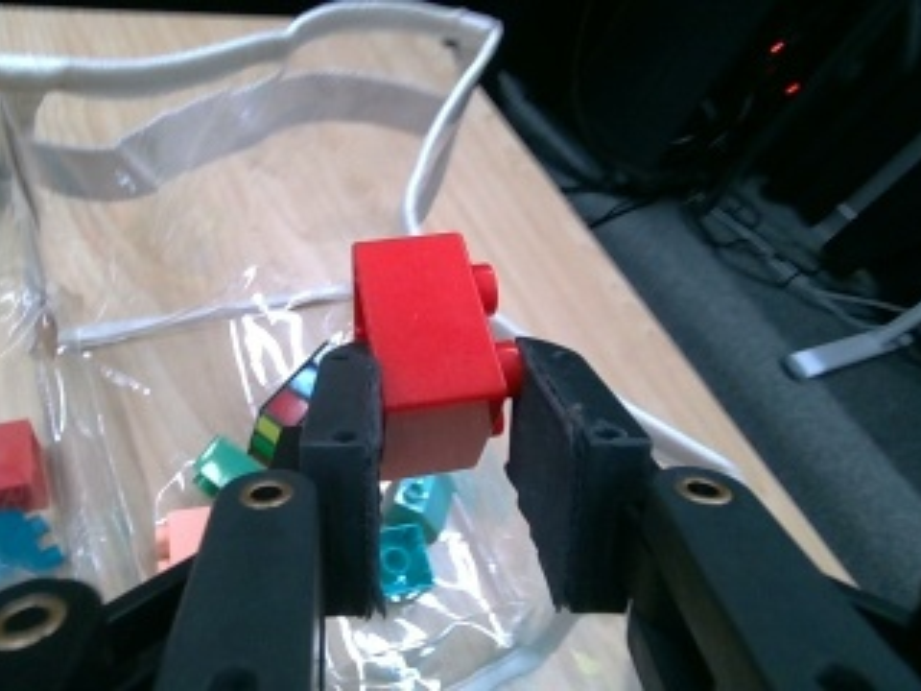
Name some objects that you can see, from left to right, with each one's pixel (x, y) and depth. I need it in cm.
pink toy block: [179, 536], 26.8 cm
teal toy block: [220, 462], 29.0 cm
multicolored puzzle cube: [289, 404], 28.8 cm
blue toy block: [404, 557], 30.2 cm
teal toy block: [424, 502], 31.3 cm

